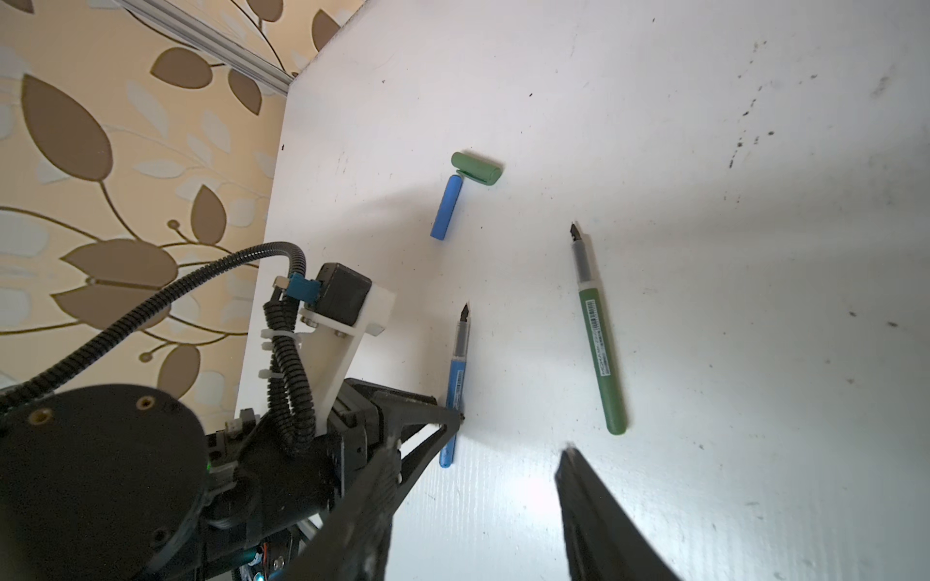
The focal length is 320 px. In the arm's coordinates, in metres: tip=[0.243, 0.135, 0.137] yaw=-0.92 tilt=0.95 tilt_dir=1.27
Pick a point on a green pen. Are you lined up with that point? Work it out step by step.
Green pen: at (596, 321)
Spot straight below the gripper: (607, 422)
Offset right in the picture ≈ -0.001 m
Offset up in the picture ≈ 0.053 m
Picture right, in the arm's axes = (cos(yaw), sin(yaw)) = (cos(-0.92), sin(-0.92)) = (0.606, -0.796)
Picture up, in the arm's axes = (-sin(yaw), cos(yaw)) = (0.796, 0.606)
Move = offset right × picture right + offset up × picture up = -0.001 × (0.606, -0.796) + 0.053 × (0.796, 0.606) = (0.042, 0.033) m
New position = tip + move = (0.243, 0.135) + (0.042, 0.033) = (0.285, 0.168) m
Distance to move = √(0.042² + 0.033²) = 0.053 m
Lined up (within 0.02 m)? 0.053 ≥ 0.02, so no
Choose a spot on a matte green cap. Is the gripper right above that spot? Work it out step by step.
Matte green cap: at (472, 168)
Spot straight below the gripper: (607, 422)
Offset right in the picture ≈ -0.094 m
Offset up in the picture ≈ 0.190 m
Picture right, in the arm's axes = (cos(yaw), sin(yaw)) = (cos(-0.92), sin(-0.92)) = (0.606, -0.796)
Picture up, in the arm's axes = (-sin(yaw), cos(yaw)) = (0.796, 0.606)
Move = offset right × picture right + offset up × picture up = -0.094 × (0.606, -0.796) + 0.190 × (0.796, 0.606) = (0.094, 0.190) m
New position = tip + move = (0.243, 0.135) + (0.094, 0.190) = (0.337, 0.325) m
Distance to move = √(0.094² + 0.190²) = 0.212 m
Lined up (within 0.02 m)? 0.212 ≥ 0.02, so no
